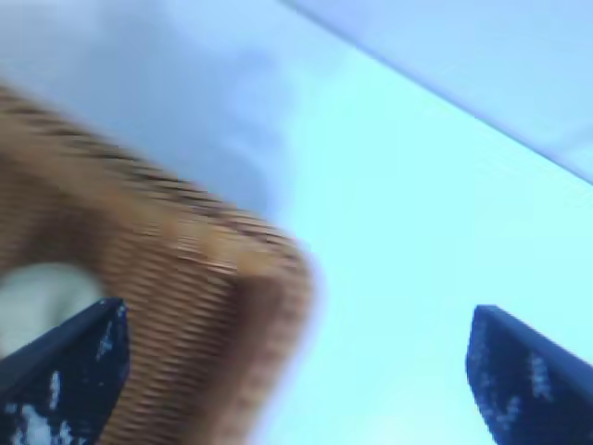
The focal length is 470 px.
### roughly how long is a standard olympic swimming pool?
an olympic pool is 50 metres long.

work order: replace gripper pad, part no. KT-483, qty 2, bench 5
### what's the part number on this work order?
KT-483

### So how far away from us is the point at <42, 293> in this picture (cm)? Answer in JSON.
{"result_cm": 26.4}

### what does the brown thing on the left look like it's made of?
it looks like woven wicker or a similar woven material.

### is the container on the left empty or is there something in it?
it's not empty, there's a pale, rounded thing inside it.

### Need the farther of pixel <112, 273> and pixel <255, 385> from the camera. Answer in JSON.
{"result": "pixel <112, 273>"}

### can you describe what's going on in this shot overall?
it's a blurry close-up of a brown container on the left with something whitish in it, next to a bright, pale surface that's mostly bare. two dark gripper fingers poke in at the bottom corners.

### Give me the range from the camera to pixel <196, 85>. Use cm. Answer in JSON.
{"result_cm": 31.7}

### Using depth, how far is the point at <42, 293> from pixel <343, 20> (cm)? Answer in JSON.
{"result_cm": 24.9}

